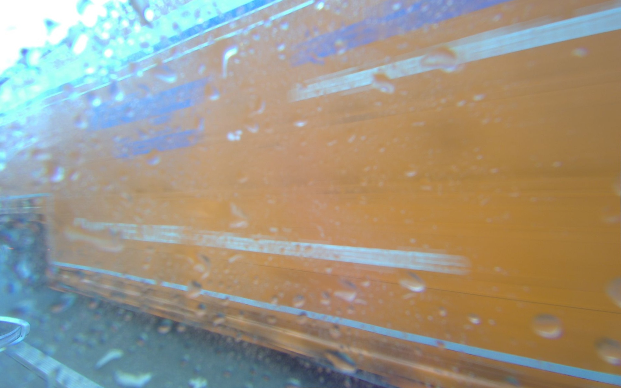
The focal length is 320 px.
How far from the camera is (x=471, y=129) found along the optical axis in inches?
78.0

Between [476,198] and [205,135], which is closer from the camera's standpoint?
[476,198]

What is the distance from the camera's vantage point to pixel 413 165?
2.18m

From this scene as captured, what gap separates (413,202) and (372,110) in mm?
713

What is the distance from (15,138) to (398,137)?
724 cm

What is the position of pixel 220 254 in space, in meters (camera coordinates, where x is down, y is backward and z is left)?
(0.52, -3.14, 0.89)

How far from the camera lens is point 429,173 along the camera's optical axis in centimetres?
212

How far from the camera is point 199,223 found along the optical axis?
11.0ft

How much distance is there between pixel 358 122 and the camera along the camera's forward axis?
238 centimetres

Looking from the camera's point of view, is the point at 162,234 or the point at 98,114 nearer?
the point at 162,234

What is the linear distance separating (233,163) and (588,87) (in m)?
2.66

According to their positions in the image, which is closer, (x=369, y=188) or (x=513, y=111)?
(x=513, y=111)

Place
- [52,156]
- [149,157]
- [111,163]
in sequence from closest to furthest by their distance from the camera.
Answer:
1. [149,157]
2. [111,163]
3. [52,156]

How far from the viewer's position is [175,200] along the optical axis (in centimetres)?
356

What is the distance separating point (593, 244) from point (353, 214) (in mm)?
1377

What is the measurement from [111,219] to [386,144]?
3900 mm

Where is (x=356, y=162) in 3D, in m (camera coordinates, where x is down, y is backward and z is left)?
(-0.27, -2.40, -0.34)

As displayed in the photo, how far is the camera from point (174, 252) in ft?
11.9

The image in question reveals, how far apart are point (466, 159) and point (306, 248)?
1.36 m

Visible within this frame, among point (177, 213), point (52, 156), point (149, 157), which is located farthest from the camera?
point (52, 156)

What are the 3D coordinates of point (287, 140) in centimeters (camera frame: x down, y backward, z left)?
(-50, -277, 20)

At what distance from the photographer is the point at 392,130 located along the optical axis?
2255mm

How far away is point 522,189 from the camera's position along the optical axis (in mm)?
1808
